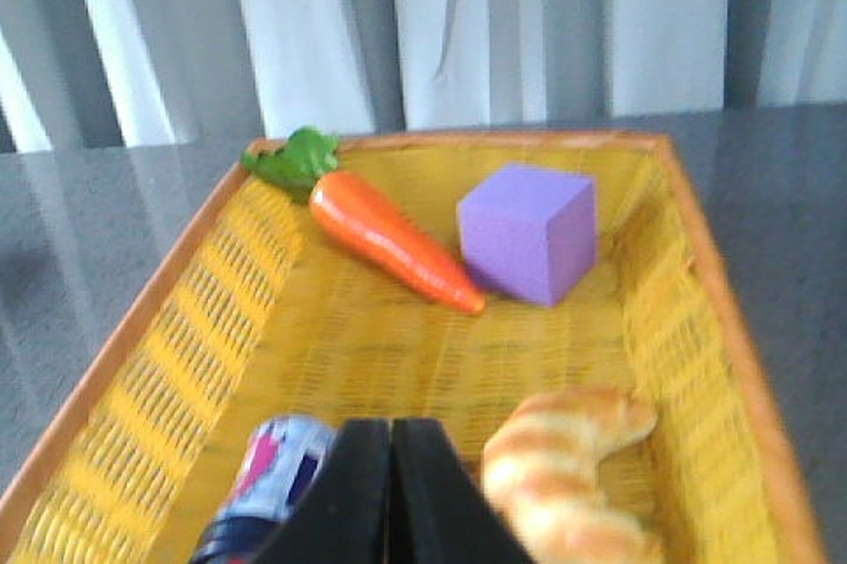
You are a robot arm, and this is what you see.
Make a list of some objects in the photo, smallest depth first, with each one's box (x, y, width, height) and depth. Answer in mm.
purple cube: [458, 164, 139, 143], 488 mm
orange carrot: [308, 169, 178, 145], 543 mm

